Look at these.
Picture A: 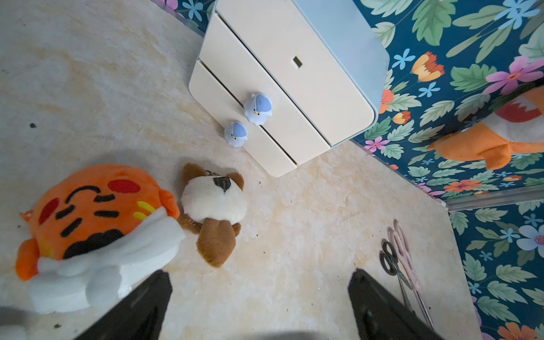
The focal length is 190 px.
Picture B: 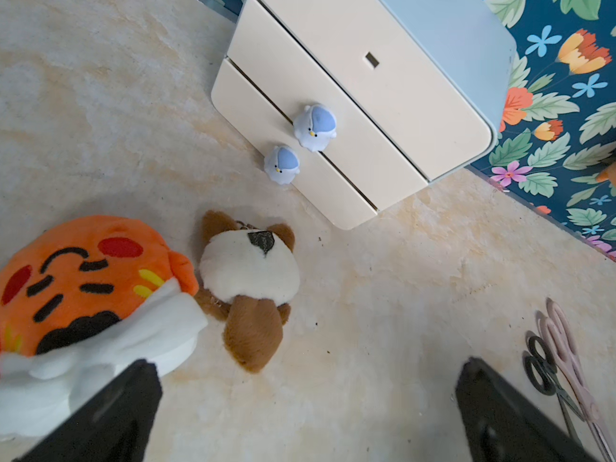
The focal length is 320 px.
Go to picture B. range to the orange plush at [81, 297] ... 15 centimetres
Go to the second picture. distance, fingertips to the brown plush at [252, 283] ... 13 centimetres
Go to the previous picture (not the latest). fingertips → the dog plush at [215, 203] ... 12 centimetres
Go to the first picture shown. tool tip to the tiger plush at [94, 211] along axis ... 4 centimetres
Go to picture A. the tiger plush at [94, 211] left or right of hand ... left
